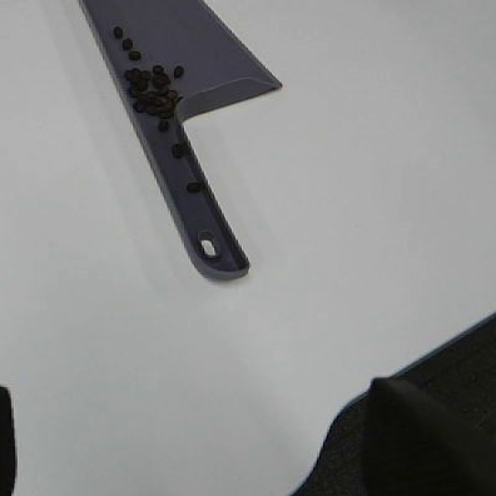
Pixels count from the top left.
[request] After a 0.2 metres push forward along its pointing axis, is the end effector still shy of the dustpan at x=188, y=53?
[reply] yes
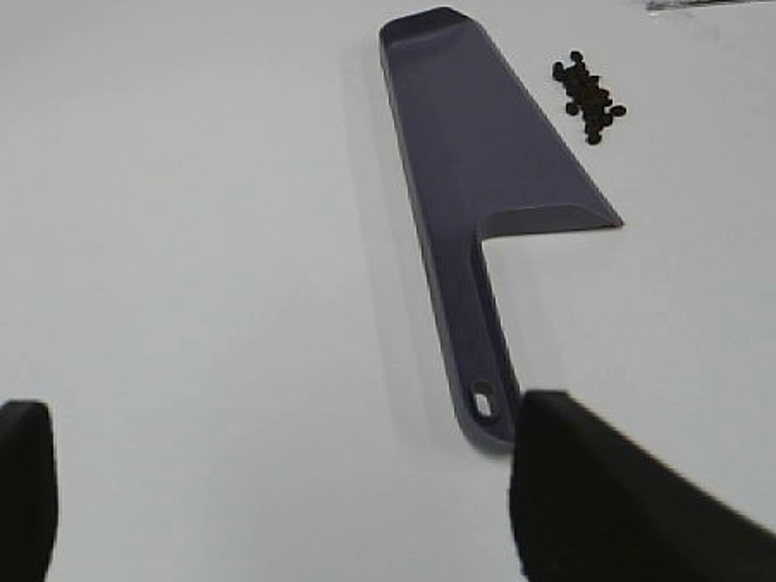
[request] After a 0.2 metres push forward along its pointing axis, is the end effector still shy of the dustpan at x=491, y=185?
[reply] yes
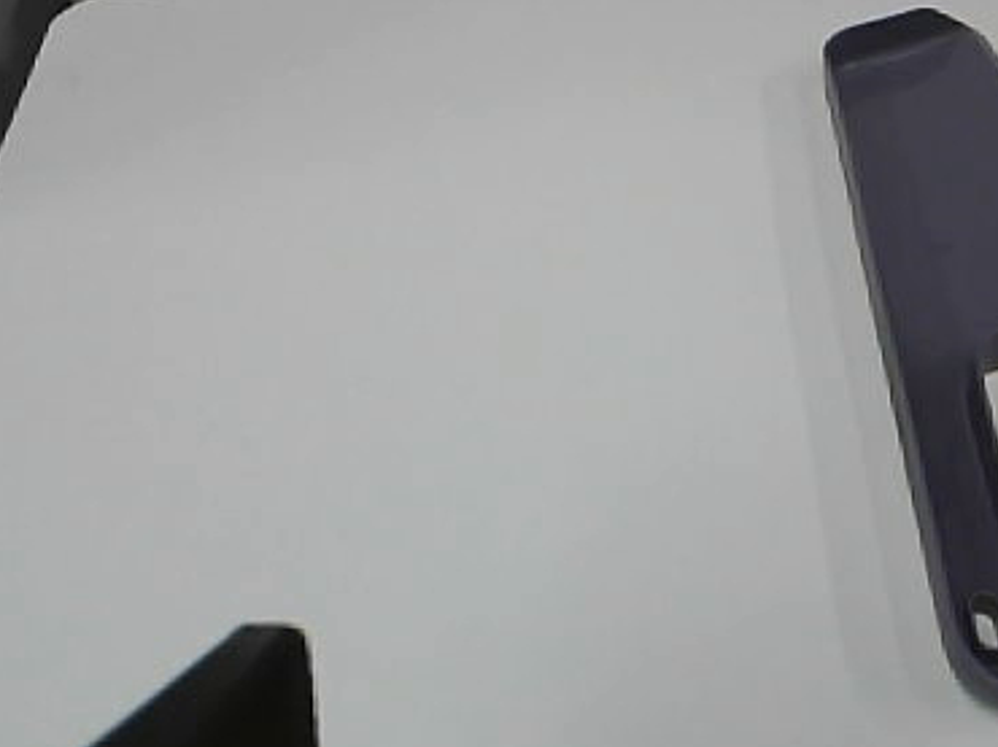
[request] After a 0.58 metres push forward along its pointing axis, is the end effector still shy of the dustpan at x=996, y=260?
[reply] no
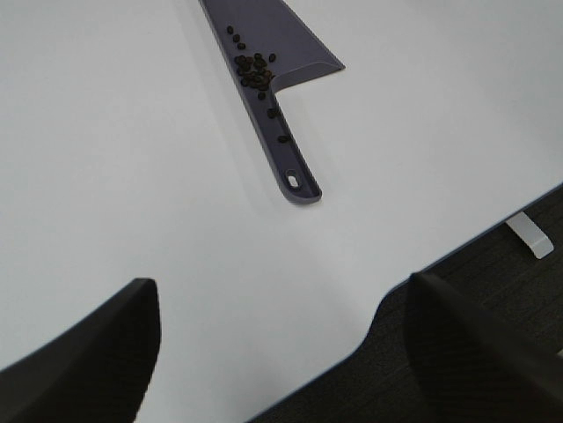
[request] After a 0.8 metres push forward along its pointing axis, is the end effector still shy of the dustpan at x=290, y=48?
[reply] no
